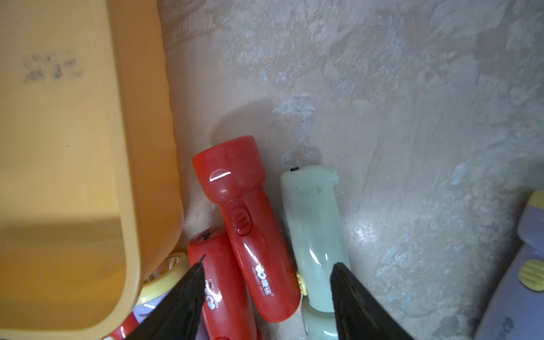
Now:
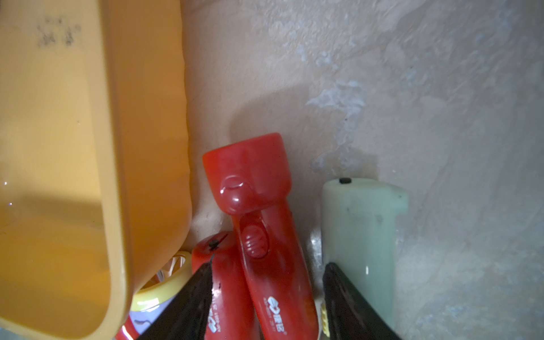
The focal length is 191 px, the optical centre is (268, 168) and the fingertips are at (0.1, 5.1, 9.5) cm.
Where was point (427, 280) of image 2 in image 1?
[378, 238]
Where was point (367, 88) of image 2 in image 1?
[315, 97]
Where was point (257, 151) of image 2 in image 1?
[235, 149]
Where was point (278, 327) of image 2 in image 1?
[266, 290]
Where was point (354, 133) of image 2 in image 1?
[310, 131]
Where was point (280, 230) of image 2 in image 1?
[260, 211]
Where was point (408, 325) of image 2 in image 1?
[370, 278]
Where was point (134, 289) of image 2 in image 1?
[142, 274]
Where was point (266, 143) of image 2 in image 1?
[241, 143]
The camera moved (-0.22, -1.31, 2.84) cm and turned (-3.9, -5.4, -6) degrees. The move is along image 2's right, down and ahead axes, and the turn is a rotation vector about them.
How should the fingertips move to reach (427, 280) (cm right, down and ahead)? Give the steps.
Same point in image 1: (378, 238)
Lens distortion: small
With the camera's turn undone = (378, 238) rotated by (3.9, 5.4, 6) degrees = (392, 240)
Shift in y = 240 − 280 = -40 px
Pixels from centre = 240 − 168 = 72 px
Depth = (focal length × move down − pixels from centre × move ahead) / shift = (191 × (-1.31) − 72 × 2.84) / (-40) = (-250.21 − 204.48) / (-40) = -454.69 / (-40) = 11.4 cm
Right of the camera ≈ 9.5 cm
Down from the camera ≈ 6.3 cm
From the fingertips = (right, down, depth) − fingertips = (9.5, 6.3, 11.4) − (0.1, 5.1, 9.5) = (9.4, 1.2, 1.9) cm
Is that point where the fingertips would close? no
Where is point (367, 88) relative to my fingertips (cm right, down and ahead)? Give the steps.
Same point in image 1: (315, 97)
Lens distortion: small, but non-square pixels can throw off triangulation
Depth ≈ 10.9 cm
Right of the camera ≈ 5.7 cm
Down from the camera ≈ -4.3 cm
From the fingertips = (right, down, depth) − fingertips = (5.7, -4.3, 10.9) − (0.1, 5.1, 9.5) = (5.6, -9.4, 1.4) cm
Is that point where the fingertips would close? no
